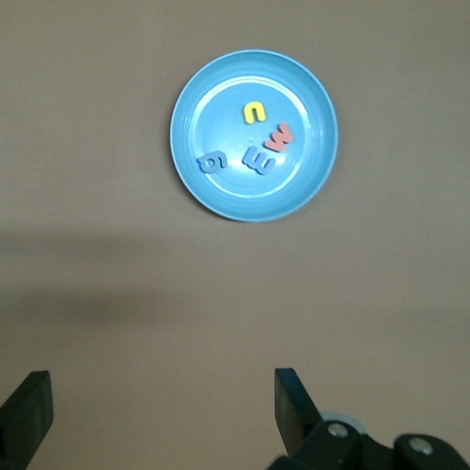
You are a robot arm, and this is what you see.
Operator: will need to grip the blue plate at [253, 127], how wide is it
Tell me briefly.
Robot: Measured across, the blue plate at [253, 127] comes to 19.6 centimeters.
